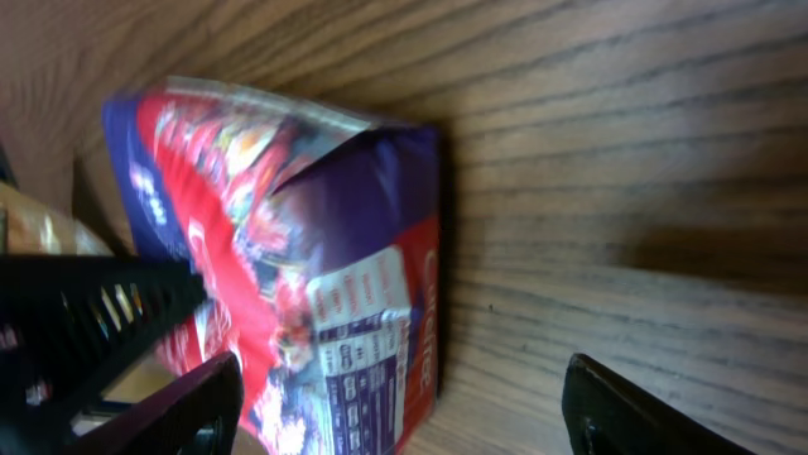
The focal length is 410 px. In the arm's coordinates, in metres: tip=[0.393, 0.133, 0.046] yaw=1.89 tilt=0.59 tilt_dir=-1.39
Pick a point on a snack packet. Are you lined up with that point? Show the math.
Snack packet: at (279, 187)
Spot straight below the gripper: (491, 281)
Offset right in the image: about -0.036 m
Offset up in the image: about 0.039 m
Image right, in the arm's axes = (cos(yaw), sin(yaw)) = (cos(1.89), sin(1.89)) = (-0.314, 0.949)
Image up, in the arm's axes = (-sin(yaw), cos(yaw)) = (-0.949, -0.314)
Move = offset right * image right + offset up * image up = -0.036 * (-0.314, 0.949) + 0.039 * (-0.949, -0.314) = (-0.026, -0.046) m
New position = tip + move = (0.393, 0.133) + (-0.026, -0.046) = (0.367, 0.087) m
Distance to move = sqrt((-0.026)^2 + (-0.046)^2) = 0.053 m
Lined up (within 0.02 m)? 0.053 >= 0.02, so no
